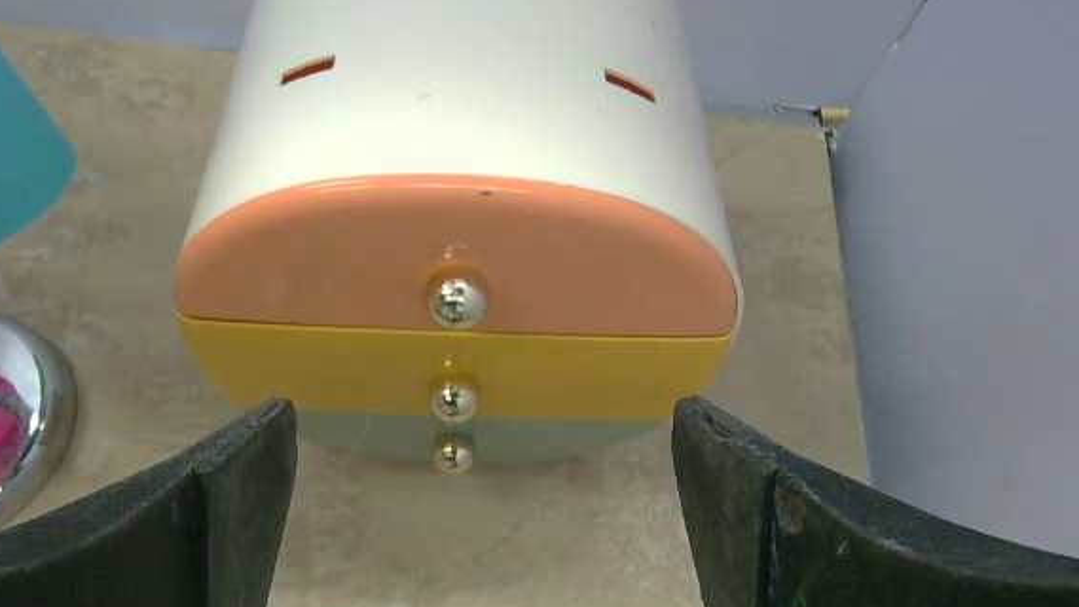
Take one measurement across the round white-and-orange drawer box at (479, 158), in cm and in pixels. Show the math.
Physical span ≈ 18.3 cm
Edges: (214, 147), (711, 168)
Apparent span = √((711 − 214)² + (168 − 147)²) = 497 px
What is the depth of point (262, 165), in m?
0.244
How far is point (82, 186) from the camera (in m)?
0.530
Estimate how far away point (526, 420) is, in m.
0.364
